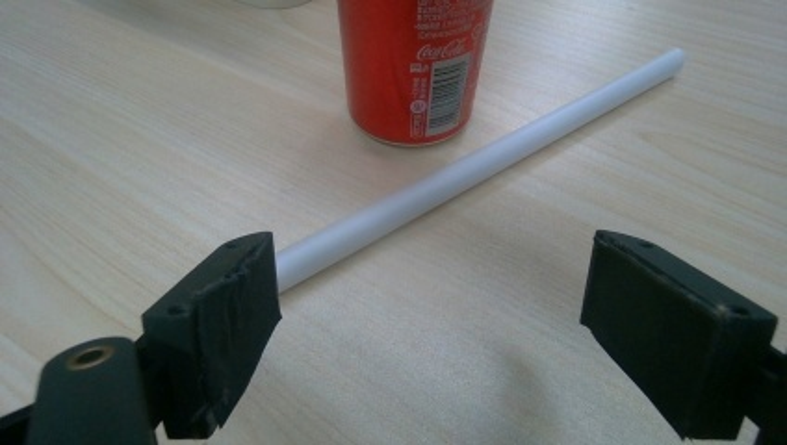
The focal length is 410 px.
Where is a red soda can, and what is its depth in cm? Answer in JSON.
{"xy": [411, 39], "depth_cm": 13.3}
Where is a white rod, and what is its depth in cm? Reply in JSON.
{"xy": [353, 232], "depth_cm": 14.5}
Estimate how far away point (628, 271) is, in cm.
8.0
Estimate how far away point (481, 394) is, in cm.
11.8
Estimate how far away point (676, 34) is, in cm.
23.3
